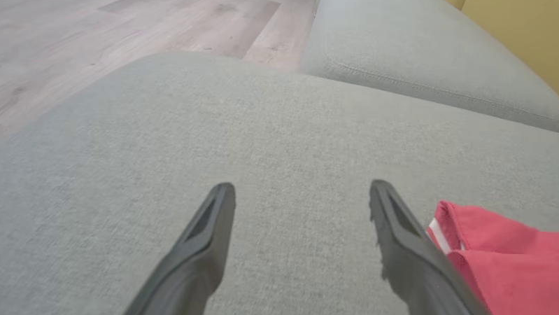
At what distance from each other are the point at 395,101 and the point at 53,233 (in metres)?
0.378

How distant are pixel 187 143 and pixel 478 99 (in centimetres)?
55.7

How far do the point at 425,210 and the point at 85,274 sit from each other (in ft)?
0.762

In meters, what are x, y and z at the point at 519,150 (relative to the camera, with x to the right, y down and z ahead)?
(0.265, -0.008, 0.359)

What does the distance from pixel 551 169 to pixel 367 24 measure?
0.564m

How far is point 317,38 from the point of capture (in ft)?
2.530

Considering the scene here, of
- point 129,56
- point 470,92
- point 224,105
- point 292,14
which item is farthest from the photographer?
point 292,14

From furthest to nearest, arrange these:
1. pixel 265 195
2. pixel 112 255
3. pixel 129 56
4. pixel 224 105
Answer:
pixel 129 56 → pixel 224 105 → pixel 265 195 → pixel 112 255

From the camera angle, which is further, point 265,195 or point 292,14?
point 292,14

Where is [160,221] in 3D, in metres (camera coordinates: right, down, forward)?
(-0.076, 0.041, 0.224)

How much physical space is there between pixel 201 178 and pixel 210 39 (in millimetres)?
1409

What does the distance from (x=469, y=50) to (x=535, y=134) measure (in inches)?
15.94

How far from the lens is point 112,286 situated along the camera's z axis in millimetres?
188

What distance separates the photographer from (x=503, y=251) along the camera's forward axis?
0.207 meters

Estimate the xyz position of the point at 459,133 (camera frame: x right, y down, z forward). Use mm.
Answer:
(202, -27, 372)

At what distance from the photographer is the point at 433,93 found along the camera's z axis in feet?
2.031

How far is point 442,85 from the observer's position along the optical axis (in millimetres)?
618

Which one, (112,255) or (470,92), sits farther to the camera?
(470,92)

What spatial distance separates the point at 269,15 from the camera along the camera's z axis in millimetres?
2019

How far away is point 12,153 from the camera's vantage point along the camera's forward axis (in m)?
0.272

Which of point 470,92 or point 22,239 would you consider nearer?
point 22,239

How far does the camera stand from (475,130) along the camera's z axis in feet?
1.268

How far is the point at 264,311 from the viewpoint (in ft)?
0.612
